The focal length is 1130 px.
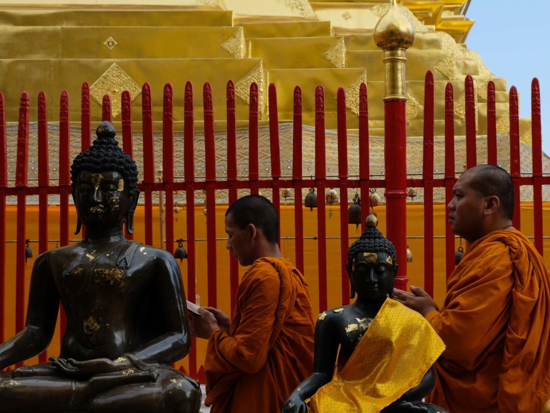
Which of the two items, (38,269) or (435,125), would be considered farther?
(435,125)

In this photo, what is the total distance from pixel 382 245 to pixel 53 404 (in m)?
1.30

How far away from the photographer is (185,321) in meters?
4.37

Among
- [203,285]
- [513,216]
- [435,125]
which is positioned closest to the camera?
[513,216]

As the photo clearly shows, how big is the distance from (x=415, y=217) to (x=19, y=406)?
509 cm

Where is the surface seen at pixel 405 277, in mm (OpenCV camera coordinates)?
(752, 408, 6479)

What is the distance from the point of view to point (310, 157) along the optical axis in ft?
29.6

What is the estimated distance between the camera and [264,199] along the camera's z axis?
576 cm

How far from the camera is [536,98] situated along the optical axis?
22.0ft

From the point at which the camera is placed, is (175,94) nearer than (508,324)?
No

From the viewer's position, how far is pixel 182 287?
437 cm

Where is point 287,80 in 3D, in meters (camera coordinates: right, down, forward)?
(0.12, -1.15, 10.34)

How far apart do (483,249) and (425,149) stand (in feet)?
5.43

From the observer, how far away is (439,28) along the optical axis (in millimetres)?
16402

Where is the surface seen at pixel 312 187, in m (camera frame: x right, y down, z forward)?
(0.23, -0.12, 7.01)

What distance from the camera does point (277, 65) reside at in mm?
10647

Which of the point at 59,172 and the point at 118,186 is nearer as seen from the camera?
the point at 118,186

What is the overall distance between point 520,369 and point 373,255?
1.28 m

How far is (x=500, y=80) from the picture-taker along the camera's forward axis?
12.2 m

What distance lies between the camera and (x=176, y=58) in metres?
10.1

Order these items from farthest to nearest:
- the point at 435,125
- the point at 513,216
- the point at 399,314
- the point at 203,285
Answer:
the point at 435,125
the point at 203,285
the point at 513,216
the point at 399,314

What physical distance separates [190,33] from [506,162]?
121 inches

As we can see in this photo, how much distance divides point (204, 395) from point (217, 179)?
149 centimetres
